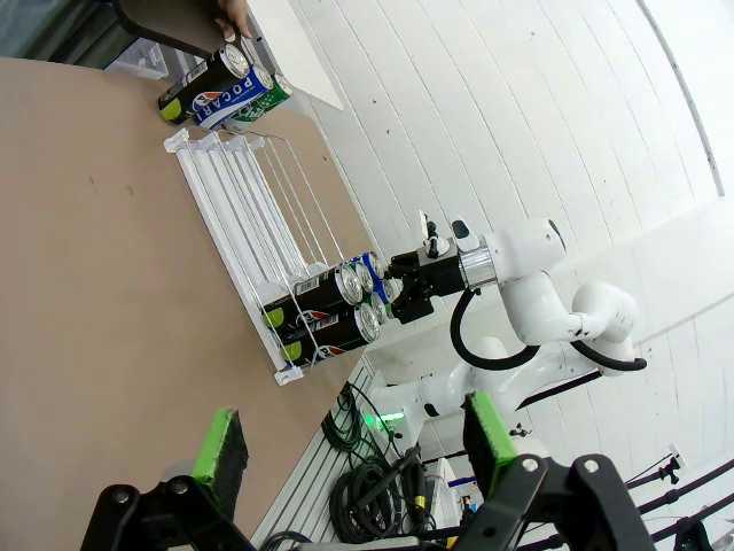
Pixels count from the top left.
<question>Which object has the greater depth, point (x=574, y=152) or point (x=375, y=518)? Answer in a sentence.</question>
<answer>In terms of distance to the camera, between point (x=574, y=152) and point (x=375, y=518) the larger belongs to point (x=574, y=152).</answer>
<question>How far is point (x=498, y=261) to point (x=375, y=518)? Roughly is fine. Tell me briefly.</question>
<answer>Going straight from point (x=498, y=261) to point (x=375, y=518) covers 2 ft.</answer>
<question>What's farther from the viewpoint: point (x=328, y=278) or point (x=708, y=251)? Answer in a sentence.</question>
<answer>Of point (x=328, y=278) and point (x=708, y=251), the more remote from the camera is point (x=708, y=251).</answer>
<question>point (x=631, y=380) further than 5 ft from cam
(Y/N)</question>
<answer>Y.</answer>
<question>Between point (x=498, y=261) and point (x=648, y=28), which is at greater depth? Answer in a sentence.</question>
<answer>Depth comparison of point (x=498, y=261) and point (x=648, y=28): the farther is point (x=648, y=28).</answer>
<question>how far away is point (x=574, y=152) from point (x=648, y=28)
Roughly is fine. Answer in a sentence.</question>
<answer>Measured in 3D, the distance from point (x=648, y=28) to point (x=574, y=152) is 3 ft.</answer>
